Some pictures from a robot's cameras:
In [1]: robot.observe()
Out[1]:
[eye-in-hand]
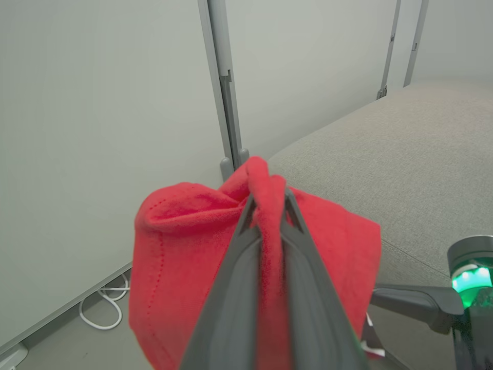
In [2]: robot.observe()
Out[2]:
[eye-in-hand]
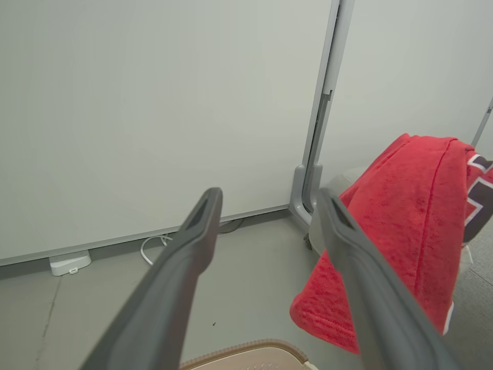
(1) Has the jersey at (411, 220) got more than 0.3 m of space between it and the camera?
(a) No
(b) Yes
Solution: (a) No
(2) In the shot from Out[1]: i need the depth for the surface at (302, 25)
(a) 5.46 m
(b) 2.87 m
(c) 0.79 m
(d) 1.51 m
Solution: (c) 0.79 m
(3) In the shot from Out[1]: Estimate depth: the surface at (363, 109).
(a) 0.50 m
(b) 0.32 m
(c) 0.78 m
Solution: (c) 0.78 m
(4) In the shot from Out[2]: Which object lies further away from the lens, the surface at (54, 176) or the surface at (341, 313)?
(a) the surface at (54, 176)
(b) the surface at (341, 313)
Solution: (a) the surface at (54, 176)
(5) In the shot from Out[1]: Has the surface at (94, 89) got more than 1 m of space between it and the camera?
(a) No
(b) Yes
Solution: (a) No
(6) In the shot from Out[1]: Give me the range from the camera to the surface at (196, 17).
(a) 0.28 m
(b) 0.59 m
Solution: (b) 0.59 m
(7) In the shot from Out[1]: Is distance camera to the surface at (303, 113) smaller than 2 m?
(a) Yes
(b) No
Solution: (a) Yes
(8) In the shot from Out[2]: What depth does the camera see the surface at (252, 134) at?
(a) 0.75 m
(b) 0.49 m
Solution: (a) 0.75 m
